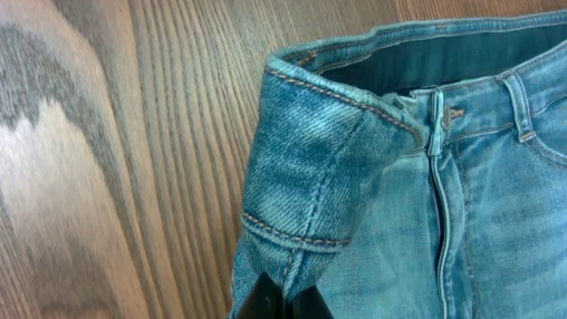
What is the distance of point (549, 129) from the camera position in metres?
0.227

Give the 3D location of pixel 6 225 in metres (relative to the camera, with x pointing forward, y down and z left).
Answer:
(0.212, 0.039, 0.162)

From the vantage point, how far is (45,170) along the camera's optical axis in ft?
0.705

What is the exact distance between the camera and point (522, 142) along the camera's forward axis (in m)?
0.227

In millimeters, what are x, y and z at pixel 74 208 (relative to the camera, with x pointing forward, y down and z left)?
(217, 29, 125)

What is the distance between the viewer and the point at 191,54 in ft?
0.746

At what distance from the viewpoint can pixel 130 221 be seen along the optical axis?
222 millimetres

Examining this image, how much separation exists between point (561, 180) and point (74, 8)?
1.057ft

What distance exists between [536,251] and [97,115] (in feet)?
0.938

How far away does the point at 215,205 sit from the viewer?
0.229 metres

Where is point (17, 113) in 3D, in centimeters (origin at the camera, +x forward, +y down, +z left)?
(21.3, -2.7, 15.6)

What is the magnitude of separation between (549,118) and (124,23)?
27.3 centimetres

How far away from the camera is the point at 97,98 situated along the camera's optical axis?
0.719 feet

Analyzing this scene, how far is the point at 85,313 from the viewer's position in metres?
0.217

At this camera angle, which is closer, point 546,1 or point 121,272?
point 121,272

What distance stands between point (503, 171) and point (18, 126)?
29.7 centimetres

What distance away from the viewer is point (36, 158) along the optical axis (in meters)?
0.214

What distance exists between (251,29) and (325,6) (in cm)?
5.2

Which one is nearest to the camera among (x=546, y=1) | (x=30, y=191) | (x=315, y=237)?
(x=315, y=237)

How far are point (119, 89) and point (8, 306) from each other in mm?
143

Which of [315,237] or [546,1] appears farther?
[546,1]

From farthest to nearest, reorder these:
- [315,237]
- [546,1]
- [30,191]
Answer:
[546,1] → [30,191] → [315,237]
